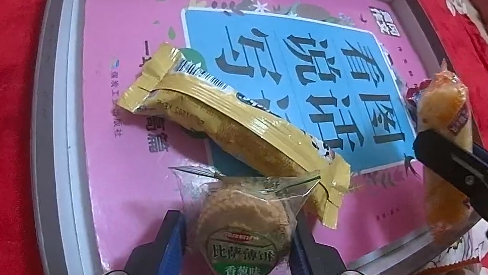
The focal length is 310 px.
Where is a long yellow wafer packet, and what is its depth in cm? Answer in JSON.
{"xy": [172, 86], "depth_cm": 12.9}
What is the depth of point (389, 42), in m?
0.247
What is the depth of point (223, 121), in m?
0.127
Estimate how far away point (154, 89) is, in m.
0.132
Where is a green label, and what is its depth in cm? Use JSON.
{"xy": [239, 255], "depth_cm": 10.1}
